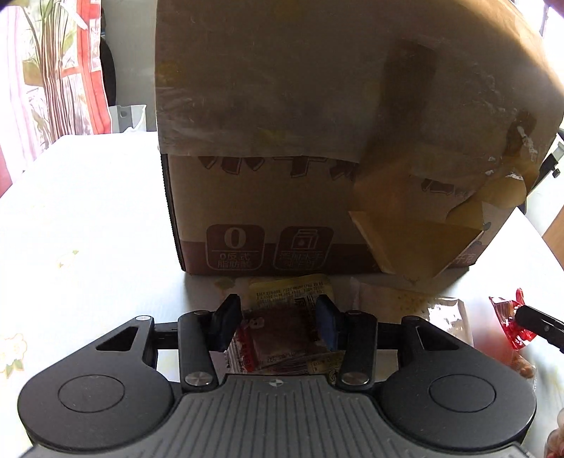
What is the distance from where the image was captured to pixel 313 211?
152 mm

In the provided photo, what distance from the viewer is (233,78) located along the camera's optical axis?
0.095 meters

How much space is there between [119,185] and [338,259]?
0.240 metres

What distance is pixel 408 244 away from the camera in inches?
4.63

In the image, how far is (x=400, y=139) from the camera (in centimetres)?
12.0

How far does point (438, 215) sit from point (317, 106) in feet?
0.358

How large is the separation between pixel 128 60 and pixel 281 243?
52.70 inches

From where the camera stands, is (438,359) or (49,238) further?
(49,238)

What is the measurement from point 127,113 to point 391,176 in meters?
1.056

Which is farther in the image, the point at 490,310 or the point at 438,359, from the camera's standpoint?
the point at 490,310

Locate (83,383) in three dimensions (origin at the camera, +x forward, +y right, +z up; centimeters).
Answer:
(4.5, -5.2, -4.0)

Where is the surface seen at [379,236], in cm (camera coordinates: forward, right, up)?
(12.1, 4.7, -0.3)

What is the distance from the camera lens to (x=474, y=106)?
0.107 metres

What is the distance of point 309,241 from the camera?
16.9 centimetres

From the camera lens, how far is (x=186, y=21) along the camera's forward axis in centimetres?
7.4

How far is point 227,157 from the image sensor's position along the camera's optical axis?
12.2 cm

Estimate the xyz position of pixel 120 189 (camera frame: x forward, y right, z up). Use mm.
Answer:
(245, -173, 44)

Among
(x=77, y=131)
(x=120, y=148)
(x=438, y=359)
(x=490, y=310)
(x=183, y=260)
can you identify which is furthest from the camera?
(x=77, y=131)

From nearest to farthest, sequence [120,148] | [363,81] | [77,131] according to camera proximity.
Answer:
1. [363,81]
2. [120,148]
3. [77,131]

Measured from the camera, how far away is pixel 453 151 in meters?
0.126

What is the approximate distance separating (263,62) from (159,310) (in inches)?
6.23

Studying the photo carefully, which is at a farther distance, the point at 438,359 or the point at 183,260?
the point at 183,260

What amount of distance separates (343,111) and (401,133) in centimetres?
3.4
